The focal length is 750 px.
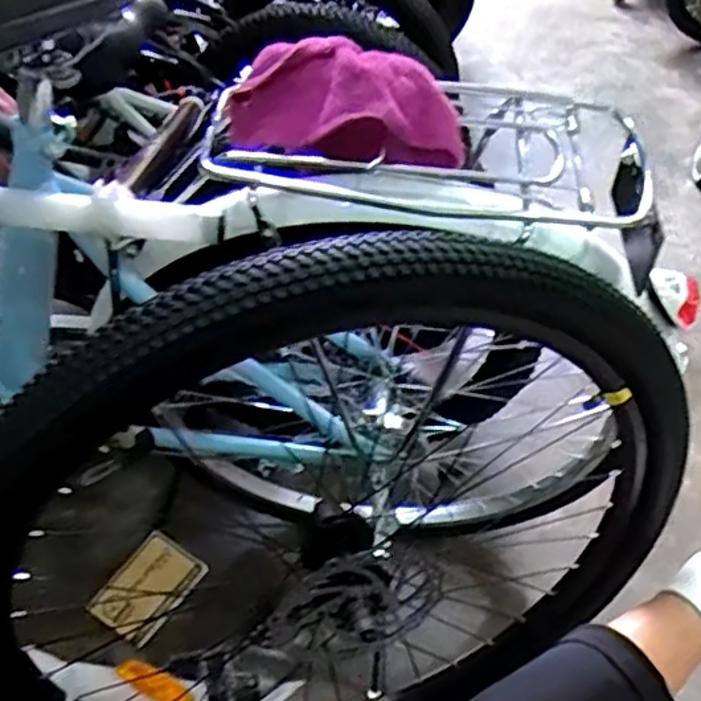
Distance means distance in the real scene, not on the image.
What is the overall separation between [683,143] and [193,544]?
1.647 m

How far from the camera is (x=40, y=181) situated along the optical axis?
64.1 cm

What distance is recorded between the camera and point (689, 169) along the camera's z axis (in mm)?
1810

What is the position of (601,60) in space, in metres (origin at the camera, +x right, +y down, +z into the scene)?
(0.783, -0.907, 2.333)

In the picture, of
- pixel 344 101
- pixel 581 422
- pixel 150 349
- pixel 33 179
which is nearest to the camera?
pixel 150 349

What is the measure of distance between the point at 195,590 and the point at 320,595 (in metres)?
0.439

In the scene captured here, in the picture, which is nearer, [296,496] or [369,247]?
[369,247]

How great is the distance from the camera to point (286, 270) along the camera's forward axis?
441 mm

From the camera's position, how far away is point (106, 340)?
435 mm

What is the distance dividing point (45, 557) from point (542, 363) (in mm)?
719

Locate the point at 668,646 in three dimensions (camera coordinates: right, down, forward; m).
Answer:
(0.276, 0.257, 0.649)

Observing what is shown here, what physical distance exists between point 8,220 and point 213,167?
0.521 ft

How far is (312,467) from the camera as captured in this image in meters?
0.811

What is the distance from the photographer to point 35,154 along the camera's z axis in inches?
24.07

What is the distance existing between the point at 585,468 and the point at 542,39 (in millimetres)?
1934

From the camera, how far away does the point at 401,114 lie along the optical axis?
564 millimetres

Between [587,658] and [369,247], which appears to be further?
[587,658]

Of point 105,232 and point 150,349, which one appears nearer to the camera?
point 150,349

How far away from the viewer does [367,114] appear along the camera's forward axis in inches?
21.71

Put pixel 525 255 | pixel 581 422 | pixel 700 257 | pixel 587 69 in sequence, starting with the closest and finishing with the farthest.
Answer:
pixel 525 255 → pixel 581 422 → pixel 700 257 → pixel 587 69

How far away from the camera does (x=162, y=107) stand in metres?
1.121

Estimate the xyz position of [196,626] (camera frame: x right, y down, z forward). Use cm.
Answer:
(-19.3, 34.6, 93.5)

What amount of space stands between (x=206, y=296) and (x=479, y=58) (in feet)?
6.740
